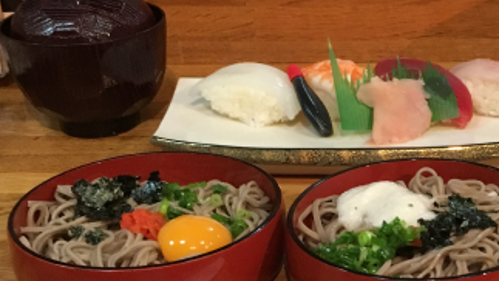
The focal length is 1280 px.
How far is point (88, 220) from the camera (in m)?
0.655
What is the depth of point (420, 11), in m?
0.905
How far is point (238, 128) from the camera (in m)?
0.757
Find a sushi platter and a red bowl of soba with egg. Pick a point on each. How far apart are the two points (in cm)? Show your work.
Sushi platter: at (434, 144), depth ~ 73.7 cm
Red bowl of soba with egg: at (141, 260), depth ~ 62.5 cm
Gap in the image plane ~ 15.8 cm
Depth gap = 73.7 - 62.5 = 11.2 cm
Total distance = sqrt(gap in the image plane**2 + depth gap**2) = sqrt(15.8**2 + 11.2**2) = 19.4 cm
